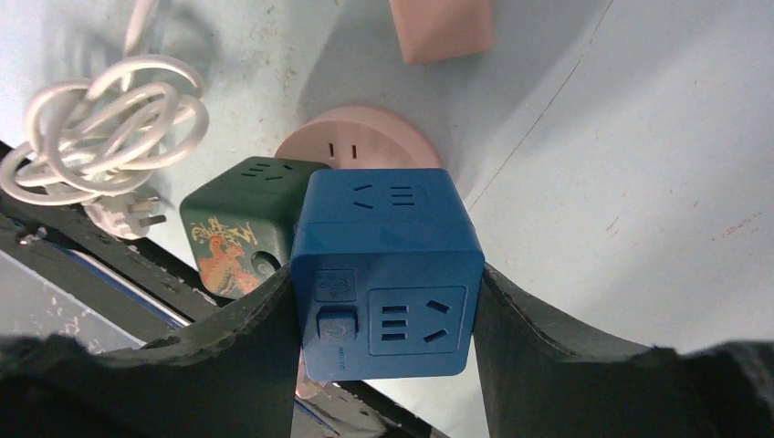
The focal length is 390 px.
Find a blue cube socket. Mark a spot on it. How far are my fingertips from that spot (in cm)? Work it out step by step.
Where the fingertips would meet: pixel (388, 266), depth ~ 14.9 cm
Blue cube socket: pixel (388, 257), depth ~ 11.4 cm
Ahead = object depth - fingertip depth = 11.4 - 14.9 = -3.5 cm
Right of the fingertips ~ 0.0 cm
Down from the fingertips ~ -0.7 cm
Straight-line distance = sqrt(ahead**2 + right**2 + down**2) = sqrt((-3.5)**2 + 0.0**2 + (-0.7)**2) = 3.6 cm
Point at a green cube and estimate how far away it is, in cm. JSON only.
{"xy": [240, 212], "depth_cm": 16.7}
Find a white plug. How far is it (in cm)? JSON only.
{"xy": [120, 213], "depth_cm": 27.7}
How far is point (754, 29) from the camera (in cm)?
15.8
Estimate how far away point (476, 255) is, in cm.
11.6
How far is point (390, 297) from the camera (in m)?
0.12
